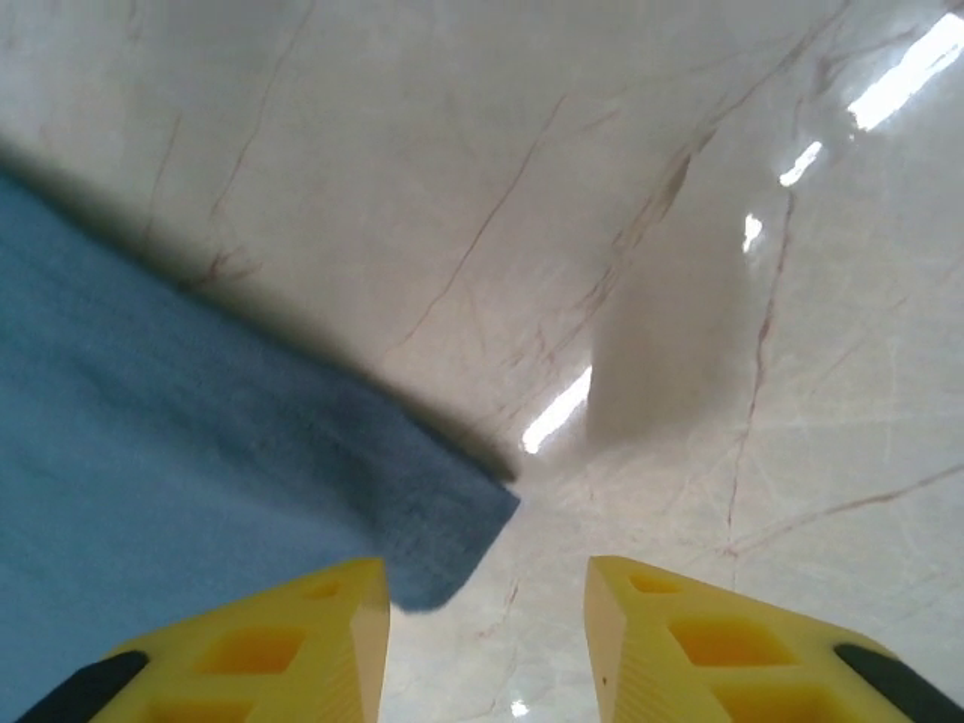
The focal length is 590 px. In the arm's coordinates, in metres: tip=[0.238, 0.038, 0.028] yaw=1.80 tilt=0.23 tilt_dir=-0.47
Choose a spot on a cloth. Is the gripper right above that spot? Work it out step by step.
Cloth: at (192, 466)
Spot straight below the gripper: (497, 501)
Gap right in the image ≈ -0.056 m
Gap up in the image ≈ 0.006 m
Image right, in the arm's axes = (cos(yaw), sin(yaw)) = (cos(1.80), sin(1.80)) = (-0.227, 0.974)
Image up, in the arm's axes = (-sin(yaw), cos(yaw)) = (-0.974, -0.227)
Move = gap right × image right + gap up × image up = -0.056 × (-0.227, 0.974) + 0.006 × (-0.974, -0.227) = (0.007, -0.056) m
New position = tip + move = (0.238, 0.038) + (0.007, -0.056) = (0.245, -0.018) m
Length of the move = √(0.007² + (-0.056)²) = 0.056 m
Lined up (within 0.02 m)? 0.056 ≥ 0.02, so no
